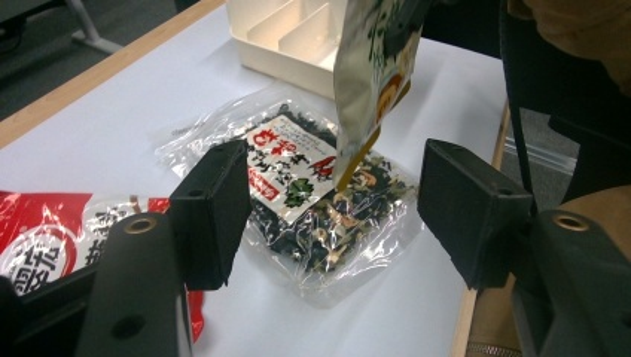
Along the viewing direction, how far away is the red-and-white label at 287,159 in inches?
13.2in
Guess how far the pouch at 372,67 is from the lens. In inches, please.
7.6in
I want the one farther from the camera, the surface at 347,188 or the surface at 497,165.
the surface at 497,165
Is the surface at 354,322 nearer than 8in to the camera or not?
no
